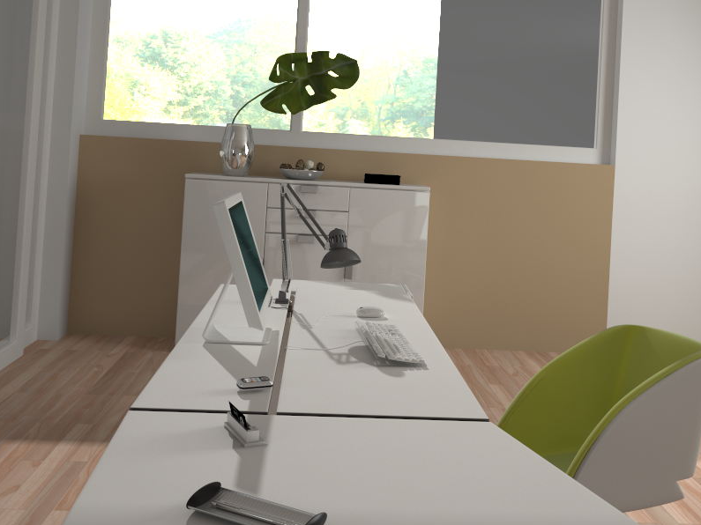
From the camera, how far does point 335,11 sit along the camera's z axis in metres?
5.15

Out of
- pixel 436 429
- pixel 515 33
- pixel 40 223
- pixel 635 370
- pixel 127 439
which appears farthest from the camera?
pixel 515 33

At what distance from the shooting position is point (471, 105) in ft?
17.3

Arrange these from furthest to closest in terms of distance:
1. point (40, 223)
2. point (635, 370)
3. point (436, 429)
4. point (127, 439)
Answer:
point (40, 223), point (635, 370), point (436, 429), point (127, 439)

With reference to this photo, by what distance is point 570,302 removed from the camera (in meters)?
5.39

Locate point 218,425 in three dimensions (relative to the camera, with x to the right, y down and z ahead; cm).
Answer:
(-28, 33, 171)

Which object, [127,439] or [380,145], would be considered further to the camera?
[380,145]

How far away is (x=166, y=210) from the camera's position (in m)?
5.19

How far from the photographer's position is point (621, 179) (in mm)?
5283

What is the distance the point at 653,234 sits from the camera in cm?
535

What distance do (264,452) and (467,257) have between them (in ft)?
12.7

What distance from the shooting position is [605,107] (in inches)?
209

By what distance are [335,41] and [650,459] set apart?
12.5 ft

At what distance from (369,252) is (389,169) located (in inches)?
25.6

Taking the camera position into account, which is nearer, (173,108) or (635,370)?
(635,370)

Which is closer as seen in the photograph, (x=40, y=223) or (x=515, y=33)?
(x=40, y=223)

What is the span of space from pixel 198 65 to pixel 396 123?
140cm

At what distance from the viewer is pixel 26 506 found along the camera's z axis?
289cm

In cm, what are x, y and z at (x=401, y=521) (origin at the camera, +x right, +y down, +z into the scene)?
(8, 41, 132)

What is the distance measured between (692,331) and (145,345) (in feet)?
12.1

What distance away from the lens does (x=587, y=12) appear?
17.1ft

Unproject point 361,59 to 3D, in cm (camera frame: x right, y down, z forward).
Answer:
(8, -139, 521)

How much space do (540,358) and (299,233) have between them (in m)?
1.80
